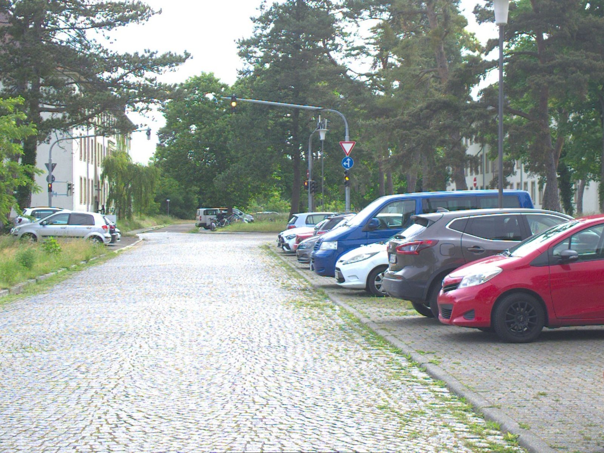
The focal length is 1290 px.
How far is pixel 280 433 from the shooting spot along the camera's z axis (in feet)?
28.8

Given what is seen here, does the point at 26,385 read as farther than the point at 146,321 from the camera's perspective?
No

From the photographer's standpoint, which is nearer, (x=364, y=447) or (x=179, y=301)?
(x=364, y=447)

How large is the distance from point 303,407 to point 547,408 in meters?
1.98

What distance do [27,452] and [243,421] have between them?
177 cm

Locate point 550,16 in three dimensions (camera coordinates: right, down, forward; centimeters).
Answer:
(962, -808, 5013)

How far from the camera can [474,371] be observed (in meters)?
12.7

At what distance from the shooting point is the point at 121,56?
72.6 metres

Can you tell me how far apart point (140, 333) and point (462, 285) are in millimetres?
3962

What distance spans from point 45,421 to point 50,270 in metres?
21.0

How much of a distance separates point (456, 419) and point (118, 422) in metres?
2.70

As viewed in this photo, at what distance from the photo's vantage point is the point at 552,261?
14.9 m

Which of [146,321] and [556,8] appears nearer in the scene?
[146,321]

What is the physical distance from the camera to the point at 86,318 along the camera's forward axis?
59.7 feet

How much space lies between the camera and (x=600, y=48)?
5048cm

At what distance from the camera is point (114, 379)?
1152cm

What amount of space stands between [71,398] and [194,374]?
70.2 inches

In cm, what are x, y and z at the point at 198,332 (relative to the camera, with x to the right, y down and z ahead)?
(-127, 130, 1588)

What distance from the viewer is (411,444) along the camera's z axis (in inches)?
339

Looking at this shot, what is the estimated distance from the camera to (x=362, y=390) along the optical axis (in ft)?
36.5

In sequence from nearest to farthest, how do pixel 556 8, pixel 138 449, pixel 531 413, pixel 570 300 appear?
pixel 138 449
pixel 531 413
pixel 570 300
pixel 556 8

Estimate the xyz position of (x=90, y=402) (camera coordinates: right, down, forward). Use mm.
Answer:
(-1682, 1386, 10273)

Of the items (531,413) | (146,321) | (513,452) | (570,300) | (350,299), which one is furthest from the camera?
(350,299)
